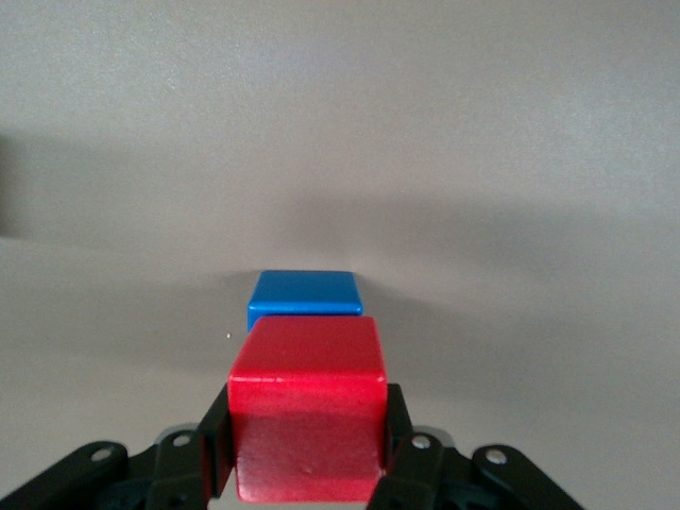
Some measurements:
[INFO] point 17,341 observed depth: 22.7 centimeters
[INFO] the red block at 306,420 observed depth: 13.1 centimeters
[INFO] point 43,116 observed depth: 19.7 centimeters
